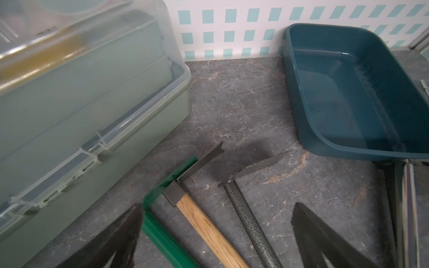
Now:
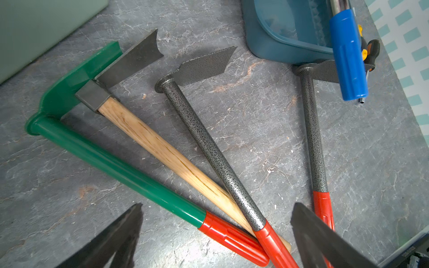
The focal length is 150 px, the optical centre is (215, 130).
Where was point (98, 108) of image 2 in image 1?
[176, 204]
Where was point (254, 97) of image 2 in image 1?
[312, 189]
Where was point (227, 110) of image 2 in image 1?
[282, 203]
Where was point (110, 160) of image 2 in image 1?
[180, 255]
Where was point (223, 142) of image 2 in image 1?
[281, 242]
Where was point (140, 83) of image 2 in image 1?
[205, 175]
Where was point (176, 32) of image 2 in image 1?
[234, 128]
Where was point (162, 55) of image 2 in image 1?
[223, 150]
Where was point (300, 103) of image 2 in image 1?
[372, 196]
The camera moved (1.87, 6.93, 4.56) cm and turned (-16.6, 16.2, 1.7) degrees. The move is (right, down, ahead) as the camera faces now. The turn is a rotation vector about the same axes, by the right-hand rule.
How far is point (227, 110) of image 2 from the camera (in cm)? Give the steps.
Same point in image 1: (282, 203)
Lens distortion: small, but non-square pixels can throw off triangulation
Depth ≈ 27.2 cm
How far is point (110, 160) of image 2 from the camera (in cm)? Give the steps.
Same point in image 1: (180, 255)
Lens distortion: small, but non-square pixels can throw off triangulation
Depth ≈ 18.3 cm
